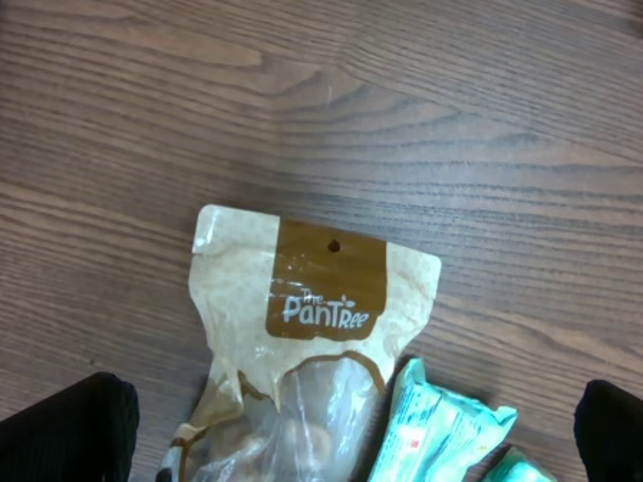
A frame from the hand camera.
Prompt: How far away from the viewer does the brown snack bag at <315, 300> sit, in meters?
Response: Approximately 0.25 m.

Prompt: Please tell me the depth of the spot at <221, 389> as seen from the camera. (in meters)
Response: Approximately 0.29 m.

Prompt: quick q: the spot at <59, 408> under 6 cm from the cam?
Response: Nope.

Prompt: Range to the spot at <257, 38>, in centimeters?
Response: Approximately 30 cm.

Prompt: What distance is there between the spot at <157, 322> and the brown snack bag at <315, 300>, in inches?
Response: Approximately 5 in.

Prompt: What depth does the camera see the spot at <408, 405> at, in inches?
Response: Approximately 11 in.

